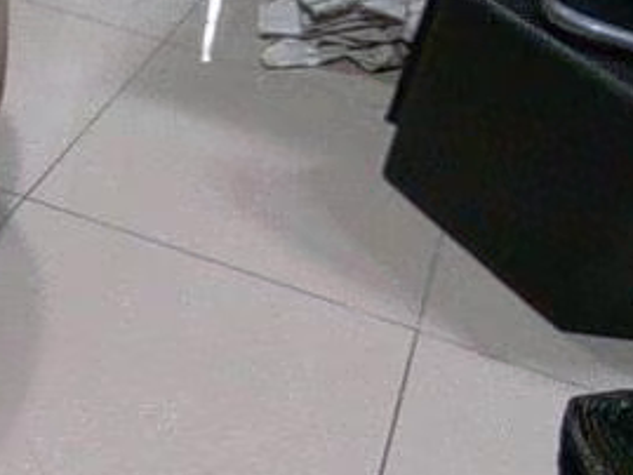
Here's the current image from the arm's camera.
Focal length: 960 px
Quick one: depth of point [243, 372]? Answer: Maybe 1075 mm.
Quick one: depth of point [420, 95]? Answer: Maybe 1395 mm.
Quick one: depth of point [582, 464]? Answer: Maybe 104 mm.
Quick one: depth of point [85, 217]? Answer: Maybe 1226 mm.
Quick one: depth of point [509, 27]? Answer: Maybe 1265 mm.
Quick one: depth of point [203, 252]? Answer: Maybe 1227 mm.
